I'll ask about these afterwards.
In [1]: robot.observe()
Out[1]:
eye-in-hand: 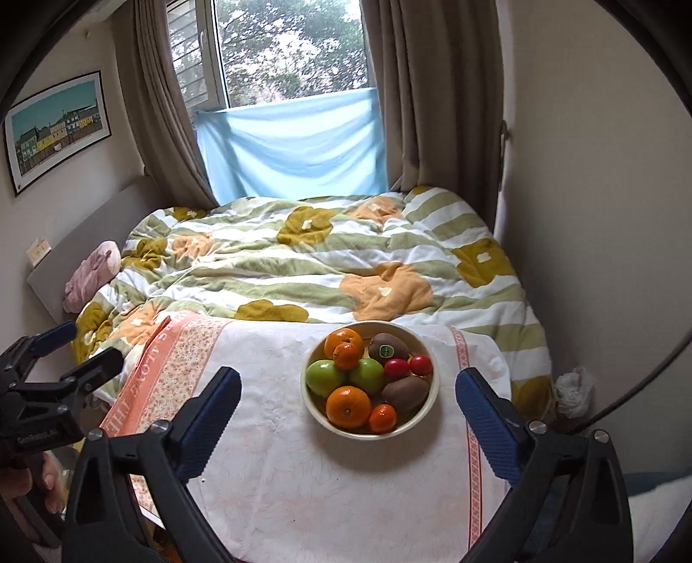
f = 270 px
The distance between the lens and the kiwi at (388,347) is 0.38 m.
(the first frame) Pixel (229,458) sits 0.31 m from the camera.
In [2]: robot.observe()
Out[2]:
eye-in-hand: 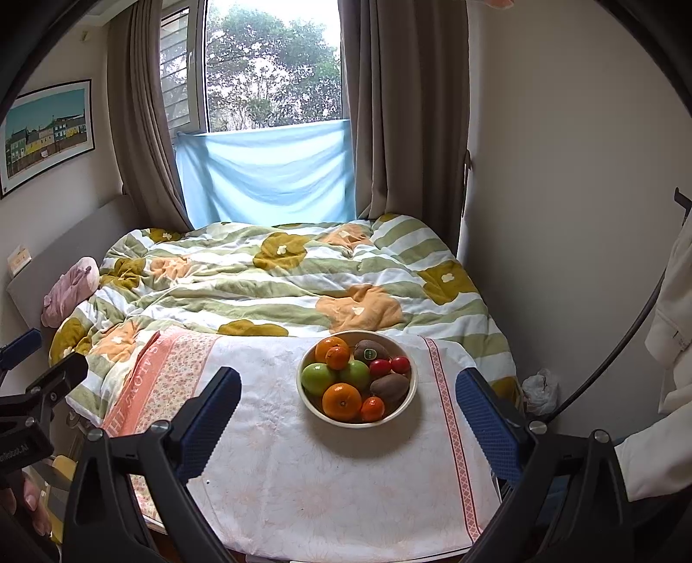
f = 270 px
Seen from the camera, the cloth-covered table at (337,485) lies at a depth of 0.30 m.
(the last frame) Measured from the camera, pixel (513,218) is 0.90 m away.
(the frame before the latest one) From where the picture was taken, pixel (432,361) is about 0.37 m away.
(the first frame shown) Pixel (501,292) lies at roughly 0.67 m from the camera.
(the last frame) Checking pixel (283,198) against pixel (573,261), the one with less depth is pixel (573,261).
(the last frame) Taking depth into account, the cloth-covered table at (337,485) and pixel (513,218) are 1.09 m apart.
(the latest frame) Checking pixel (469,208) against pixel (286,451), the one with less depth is pixel (286,451).
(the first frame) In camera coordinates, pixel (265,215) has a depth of 1.19 m.
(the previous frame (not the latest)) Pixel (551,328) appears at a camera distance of 0.79 m.
